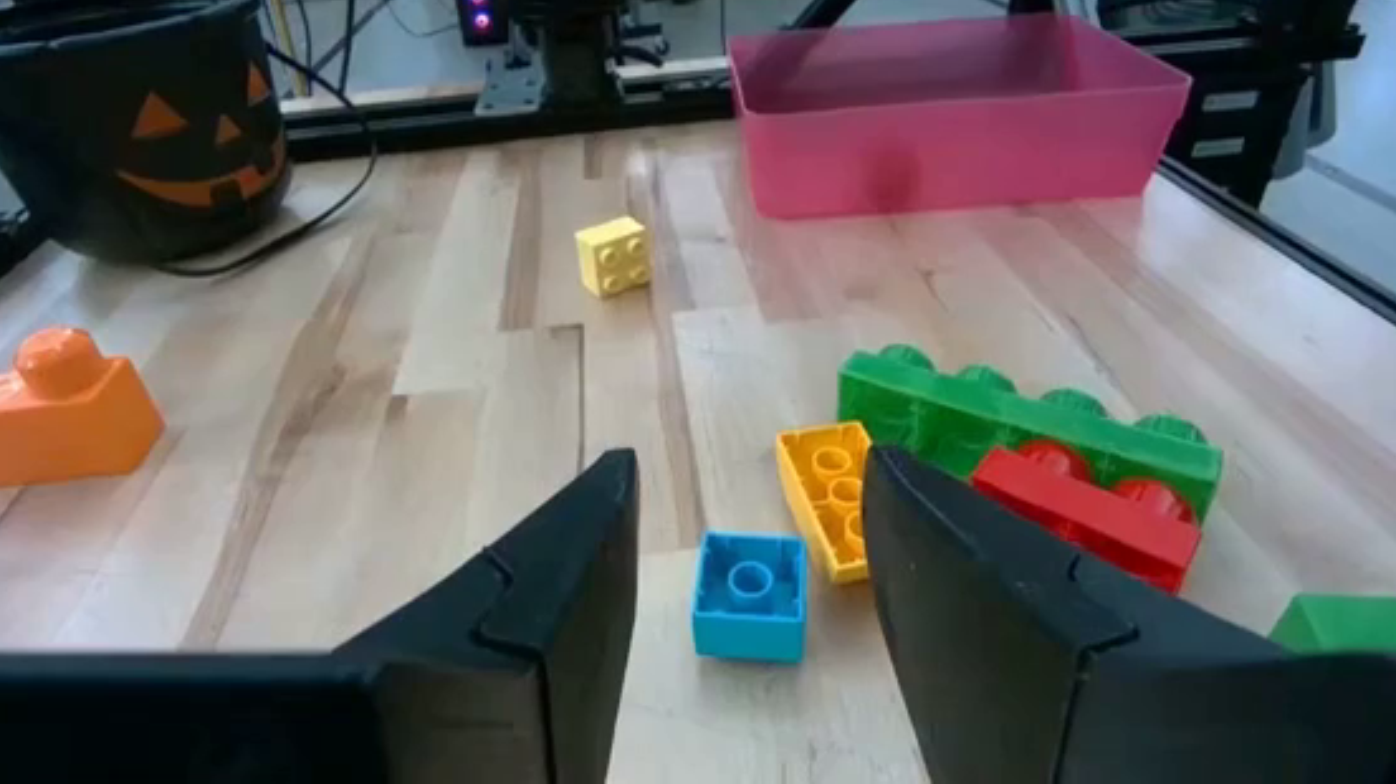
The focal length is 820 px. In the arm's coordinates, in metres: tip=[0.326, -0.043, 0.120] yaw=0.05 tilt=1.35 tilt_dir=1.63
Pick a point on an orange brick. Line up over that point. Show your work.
Orange brick: at (828, 494)
Where the gripper would land: below the picture
Gap right in the picture ≈ 0.031 m
Gap up in the picture ≈ 0.116 m
Picture right, in the arm's axes = (cos(yaw), sin(yaw)) = (cos(0.05), sin(0.05)) = (0.999, 0.050)
Picture up, in the arm's axes = (-sin(yaw), cos(yaw)) = (-0.050, 0.999)
Move = gap right × picture right + gap up × picture up = 0.031 × (0.999, 0.050) + 0.116 × (-0.050, 0.999) = (0.025, 0.117) m
Target = tip + move = (0.326, -0.043) + (0.025, 0.117) = (0.351, 0.074) m
Length of the move = √(0.025² + 0.117²) = 0.120 m
Already lined up (within 0.02 m)? 0.120 ≥ 0.02, so no
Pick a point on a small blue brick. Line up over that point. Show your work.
Small blue brick: at (749, 595)
Where the gripper would land: below the picture
Gap right in the picture ≈ 0.002 m
Gap up in the picture ≈ 0.074 m
Picture right, in the arm's axes = (cos(yaw), sin(yaw)) = (cos(0.05), sin(0.05)) = (0.999, 0.050)
Picture up, in the arm's axes = (-sin(yaw), cos(yaw)) = (-0.050, 0.999)
Move = gap right × picture right + gap up × picture up = 0.002 × (0.999, 0.050) + 0.074 × (-0.050, 0.999) = (-0.002, 0.074) m
Target = tip + move = (0.326, -0.043) + (-0.002, 0.074) = (0.324, 0.031) m
Length of the move = √((-0.002)² + 0.074²) = 0.074 m
Already lined up (within 0.02 m)? 0.074 ≥ 0.02, so no
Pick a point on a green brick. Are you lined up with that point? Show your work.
Green brick: at (1030, 421)
Where the gripper would land: below the picture
Gap right in the picture ≈ 0.101 m
Gap up in the picture ≈ 0.135 m
Picture right, in the arm's axes = (cos(yaw), sin(yaw)) = (cos(0.05), sin(0.05)) = (0.999, 0.050)
Picture up, in the arm's axes = (-sin(yaw), cos(yaw)) = (-0.050, 0.999)
Move = gap right × picture right + gap up × picture up = 0.101 × (0.999, 0.050) + 0.135 × (-0.050, 0.999) = (0.094, 0.140) m
Target = tip + move = (0.326, -0.043) + (0.094, 0.140) = (0.420, 0.097) m
Length of the move = √(0.094² + 0.140²) = 0.169 m
Lined up (within 0.02 m)? 0.169 ≥ 0.02, so no
